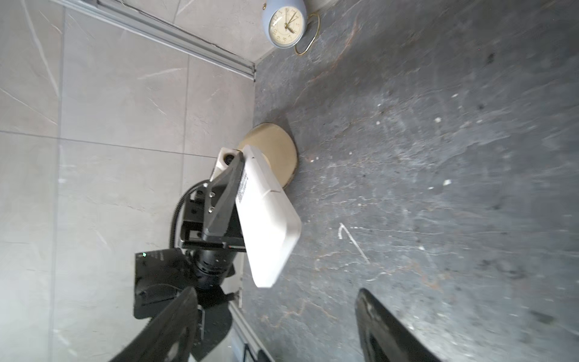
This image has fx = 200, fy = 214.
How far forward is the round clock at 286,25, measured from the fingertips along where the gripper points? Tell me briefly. 16.4 inches.
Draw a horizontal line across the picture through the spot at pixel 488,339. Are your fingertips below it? No.
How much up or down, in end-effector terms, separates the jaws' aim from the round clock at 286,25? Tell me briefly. Around 6.5 inches up, I think.
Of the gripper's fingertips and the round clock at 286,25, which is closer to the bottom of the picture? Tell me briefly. The gripper's fingertips are closer to the bottom edge than the round clock at 286,25.
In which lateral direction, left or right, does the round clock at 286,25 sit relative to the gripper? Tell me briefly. Right, that's it.
